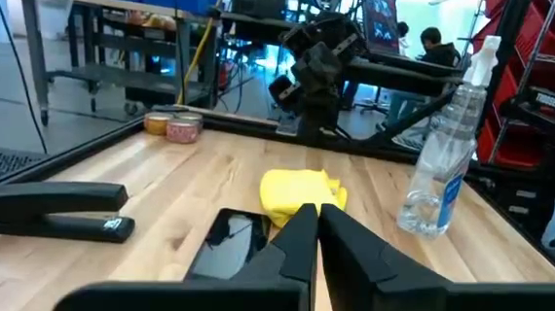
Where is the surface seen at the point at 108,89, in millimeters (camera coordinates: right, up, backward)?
(-1943, 756, -3737)

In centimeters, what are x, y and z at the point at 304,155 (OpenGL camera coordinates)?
(5.9, -0.1, -68.8)

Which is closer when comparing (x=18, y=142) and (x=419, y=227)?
(x=419, y=227)

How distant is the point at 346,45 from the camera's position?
547 mm

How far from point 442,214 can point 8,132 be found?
3.23 meters

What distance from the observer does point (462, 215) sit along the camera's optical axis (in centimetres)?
52.2

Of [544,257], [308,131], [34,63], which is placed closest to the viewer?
[544,257]

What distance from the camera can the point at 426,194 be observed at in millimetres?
433

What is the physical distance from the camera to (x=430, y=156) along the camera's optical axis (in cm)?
42.2

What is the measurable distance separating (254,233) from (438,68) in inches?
24.74

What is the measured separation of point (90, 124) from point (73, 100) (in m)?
0.75

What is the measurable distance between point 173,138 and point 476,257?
570 millimetres

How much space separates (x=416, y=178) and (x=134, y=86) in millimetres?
3106

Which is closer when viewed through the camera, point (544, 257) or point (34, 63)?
point (544, 257)

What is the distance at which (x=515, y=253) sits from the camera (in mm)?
431

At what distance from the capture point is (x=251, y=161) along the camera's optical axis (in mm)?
619

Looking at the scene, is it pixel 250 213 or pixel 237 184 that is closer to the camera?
pixel 250 213

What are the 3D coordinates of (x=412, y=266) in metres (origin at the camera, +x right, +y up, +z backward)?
(0.028, -0.023, -0.063)

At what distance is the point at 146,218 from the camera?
0.40 metres

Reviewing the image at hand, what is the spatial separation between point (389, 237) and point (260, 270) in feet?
1.36

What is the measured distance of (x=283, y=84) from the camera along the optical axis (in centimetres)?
59.5

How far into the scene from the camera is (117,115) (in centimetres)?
337.4

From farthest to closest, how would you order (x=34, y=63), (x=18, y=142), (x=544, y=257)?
(x=34, y=63)
(x=18, y=142)
(x=544, y=257)
